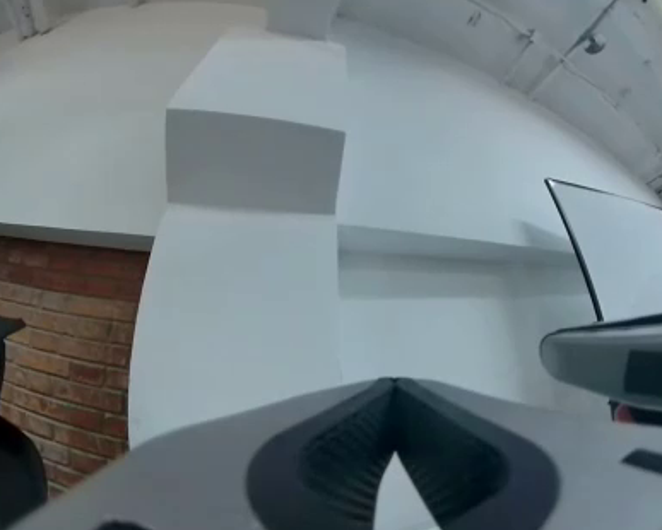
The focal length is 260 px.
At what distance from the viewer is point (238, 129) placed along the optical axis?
1.709 feet

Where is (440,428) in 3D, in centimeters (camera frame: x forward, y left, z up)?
(7.4, -3.4, -5.6)

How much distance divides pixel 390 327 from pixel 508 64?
2.18 m

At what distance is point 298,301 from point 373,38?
1.64 m

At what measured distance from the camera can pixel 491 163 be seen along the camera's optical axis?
93.7 cm

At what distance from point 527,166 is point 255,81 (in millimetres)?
1272

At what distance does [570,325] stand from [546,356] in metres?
1.22

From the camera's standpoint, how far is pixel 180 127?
1.660 ft

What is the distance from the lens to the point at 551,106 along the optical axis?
154.5 centimetres

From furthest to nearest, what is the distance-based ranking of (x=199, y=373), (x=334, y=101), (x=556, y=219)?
(x=556, y=219)
(x=334, y=101)
(x=199, y=373)

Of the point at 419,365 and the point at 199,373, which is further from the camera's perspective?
the point at 419,365

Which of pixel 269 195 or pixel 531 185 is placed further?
pixel 531 185

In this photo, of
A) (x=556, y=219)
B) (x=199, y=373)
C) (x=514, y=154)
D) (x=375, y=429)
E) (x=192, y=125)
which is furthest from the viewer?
(x=514, y=154)

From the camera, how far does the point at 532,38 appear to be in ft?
3.51

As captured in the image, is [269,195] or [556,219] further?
[556,219]

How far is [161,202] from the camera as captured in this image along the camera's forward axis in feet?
1.91

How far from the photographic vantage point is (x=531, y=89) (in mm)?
1464

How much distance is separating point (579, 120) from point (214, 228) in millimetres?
3147

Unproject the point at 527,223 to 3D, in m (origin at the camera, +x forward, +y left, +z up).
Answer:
(0.817, -0.768, 0.165)

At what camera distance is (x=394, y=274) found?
0.80 metres

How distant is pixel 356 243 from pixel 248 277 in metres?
0.33

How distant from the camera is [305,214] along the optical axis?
618mm

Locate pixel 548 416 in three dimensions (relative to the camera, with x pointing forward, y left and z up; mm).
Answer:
(56, -64, -50)
